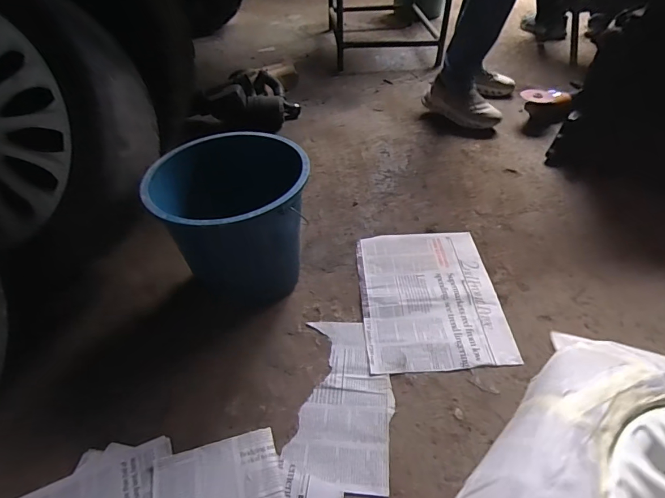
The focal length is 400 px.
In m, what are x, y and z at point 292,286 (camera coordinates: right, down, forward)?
(-0.086, 0.081, 0.866)

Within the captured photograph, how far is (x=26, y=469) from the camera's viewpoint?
694 mm

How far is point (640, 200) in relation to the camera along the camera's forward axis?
3.485 feet

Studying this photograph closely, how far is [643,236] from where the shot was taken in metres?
1.006

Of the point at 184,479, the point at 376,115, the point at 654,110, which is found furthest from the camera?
the point at 376,115

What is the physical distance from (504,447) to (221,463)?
1.423 ft

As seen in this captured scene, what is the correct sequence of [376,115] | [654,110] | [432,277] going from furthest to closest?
[376,115], [654,110], [432,277]

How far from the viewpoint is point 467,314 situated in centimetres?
80.4

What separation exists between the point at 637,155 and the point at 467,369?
2.750 feet

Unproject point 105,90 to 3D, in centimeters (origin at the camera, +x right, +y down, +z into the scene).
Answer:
(-38.1, -26.6, 67.5)

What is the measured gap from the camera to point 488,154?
1.271 m

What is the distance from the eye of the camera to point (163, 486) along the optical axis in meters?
0.592

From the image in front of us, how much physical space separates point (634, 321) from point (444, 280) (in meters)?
0.362

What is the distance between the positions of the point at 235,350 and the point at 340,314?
214mm

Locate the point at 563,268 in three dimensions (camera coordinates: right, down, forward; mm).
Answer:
(514, 43, 896)

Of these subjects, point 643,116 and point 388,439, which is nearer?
point 388,439

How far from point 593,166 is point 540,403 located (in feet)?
3.274

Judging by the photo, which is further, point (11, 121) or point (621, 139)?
point (621, 139)

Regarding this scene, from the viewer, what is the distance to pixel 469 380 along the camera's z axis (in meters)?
0.701

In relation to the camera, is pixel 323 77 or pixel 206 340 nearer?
pixel 206 340

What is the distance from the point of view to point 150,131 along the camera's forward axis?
0.822 metres

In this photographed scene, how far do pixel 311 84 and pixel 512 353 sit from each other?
4.876ft

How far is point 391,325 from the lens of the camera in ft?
2.589
